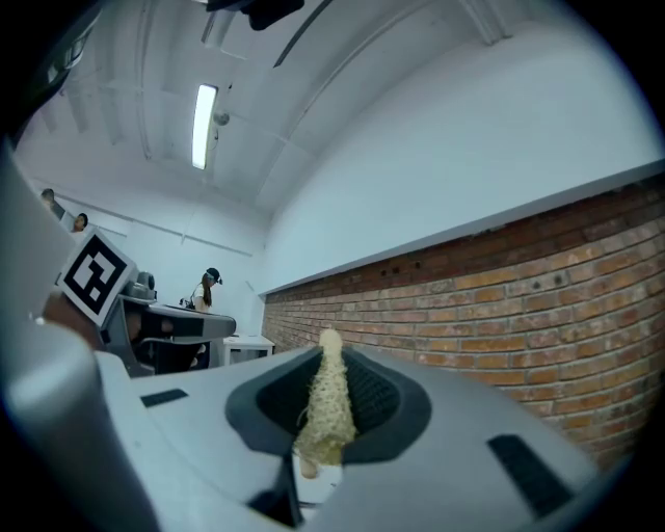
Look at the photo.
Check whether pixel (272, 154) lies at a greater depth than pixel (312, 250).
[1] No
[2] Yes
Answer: [2] Yes
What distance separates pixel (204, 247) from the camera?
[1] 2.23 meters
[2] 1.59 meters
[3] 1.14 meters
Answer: [1] 2.23 meters
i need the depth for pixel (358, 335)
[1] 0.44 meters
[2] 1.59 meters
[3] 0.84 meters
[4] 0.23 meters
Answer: [3] 0.84 meters
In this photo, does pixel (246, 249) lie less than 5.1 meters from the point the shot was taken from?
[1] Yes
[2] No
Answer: [1] Yes
